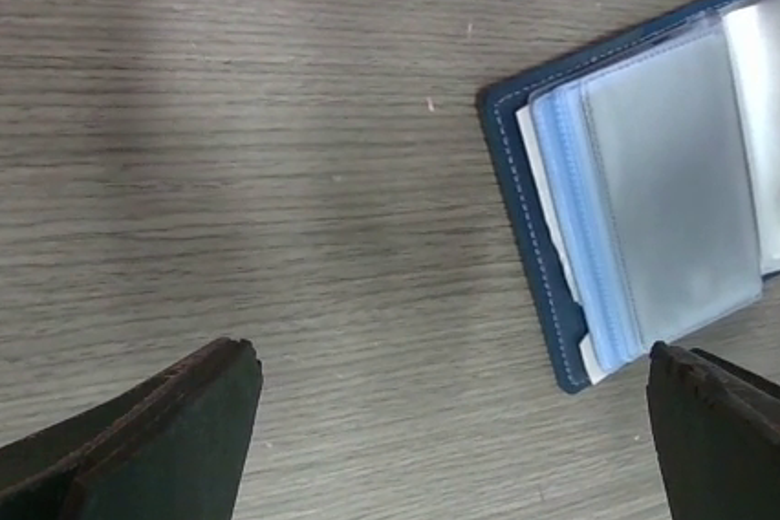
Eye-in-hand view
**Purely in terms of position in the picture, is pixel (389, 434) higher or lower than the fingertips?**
lower

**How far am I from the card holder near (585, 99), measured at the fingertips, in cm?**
9.5

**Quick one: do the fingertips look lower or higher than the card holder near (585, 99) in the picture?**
lower

